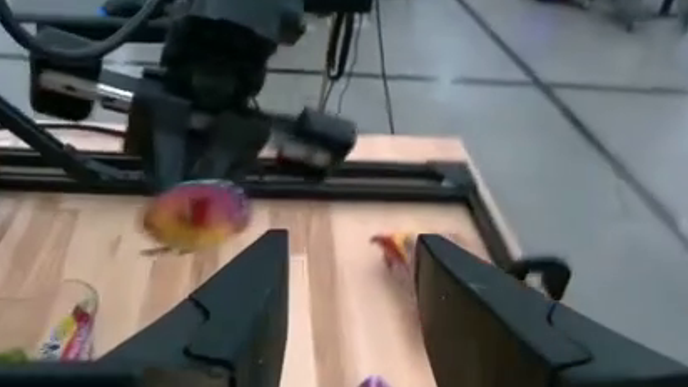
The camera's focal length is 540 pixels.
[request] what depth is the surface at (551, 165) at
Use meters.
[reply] About 2.638 metres.
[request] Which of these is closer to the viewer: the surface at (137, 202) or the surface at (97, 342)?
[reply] The surface at (97, 342).
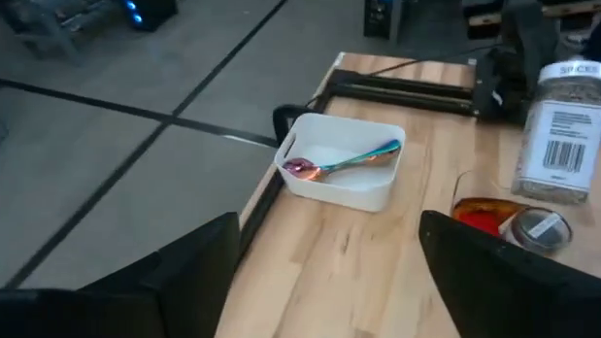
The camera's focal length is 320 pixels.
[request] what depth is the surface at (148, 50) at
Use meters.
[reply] About 2.990 metres.
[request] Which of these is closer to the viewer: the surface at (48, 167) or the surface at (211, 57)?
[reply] The surface at (48, 167).
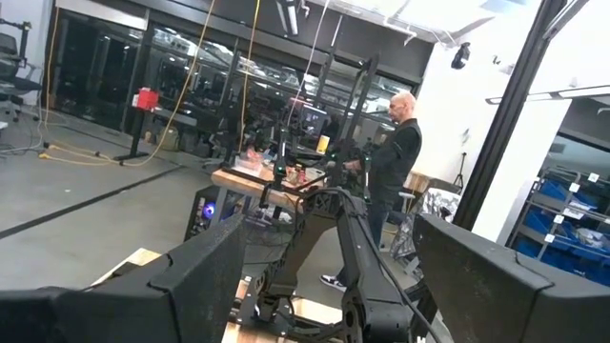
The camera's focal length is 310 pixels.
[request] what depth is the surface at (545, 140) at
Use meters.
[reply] About 3.781 metres.
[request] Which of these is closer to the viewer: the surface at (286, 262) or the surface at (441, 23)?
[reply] The surface at (286, 262).
